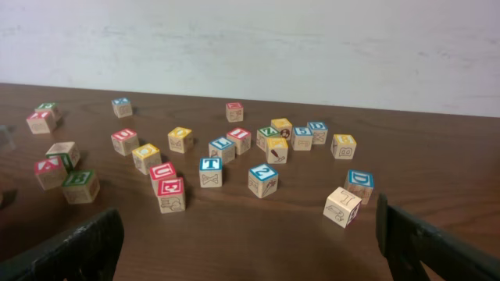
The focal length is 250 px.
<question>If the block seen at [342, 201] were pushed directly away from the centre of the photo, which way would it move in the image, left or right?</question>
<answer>Right</answer>
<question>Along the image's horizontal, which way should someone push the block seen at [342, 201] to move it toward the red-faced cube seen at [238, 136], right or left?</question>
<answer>Left</answer>
